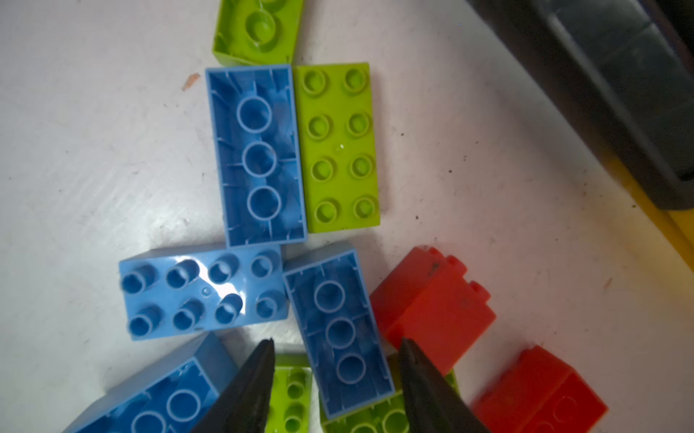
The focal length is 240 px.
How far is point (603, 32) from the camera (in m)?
0.089
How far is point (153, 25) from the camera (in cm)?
10.8
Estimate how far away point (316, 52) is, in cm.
11.5
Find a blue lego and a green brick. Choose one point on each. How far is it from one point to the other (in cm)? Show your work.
Blue lego: pixel (324, 280), depth ≈ 10.0 cm
Green brick: pixel (331, 87), depth ≈ 9.9 cm
Gap across the image ≈ 7.4 cm
Depth gap = 10.0 − 9.9 = 0.1 cm
Total distance = √(gap across the image² + depth gap²) = √(7.4² + 0.1²) = 7.4 cm
